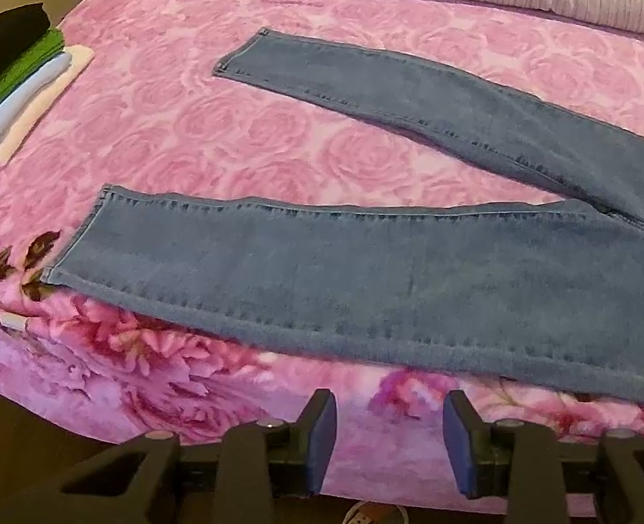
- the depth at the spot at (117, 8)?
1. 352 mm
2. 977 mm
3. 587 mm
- 2
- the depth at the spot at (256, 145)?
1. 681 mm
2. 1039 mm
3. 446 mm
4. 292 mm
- 1
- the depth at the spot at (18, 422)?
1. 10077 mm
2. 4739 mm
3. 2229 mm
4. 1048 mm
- 4
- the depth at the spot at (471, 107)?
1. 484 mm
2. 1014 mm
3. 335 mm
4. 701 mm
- 4
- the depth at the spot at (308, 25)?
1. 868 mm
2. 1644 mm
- 1
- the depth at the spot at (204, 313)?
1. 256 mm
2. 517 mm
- 2
